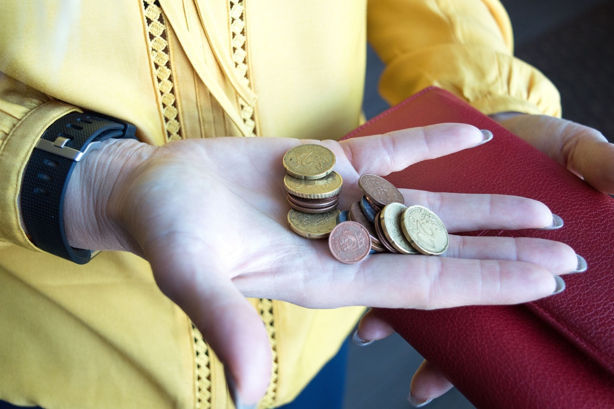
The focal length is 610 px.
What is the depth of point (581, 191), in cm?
26.3
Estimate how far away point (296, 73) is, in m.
0.27
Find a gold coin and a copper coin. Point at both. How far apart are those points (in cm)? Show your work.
Gold coin: pixel (314, 186), depth: about 25.1 cm
Copper coin: pixel (311, 203), depth: about 24.7 cm
Offset in the image plane: about 0.7 cm
Depth offset = 25.1 - 24.7 = 0.4 cm
Distance = sqrt(offset in the image plane^2 + depth offset^2) = sqrt(0.7^2 + 0.4^2) = 0.8 cm
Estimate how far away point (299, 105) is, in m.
0.28
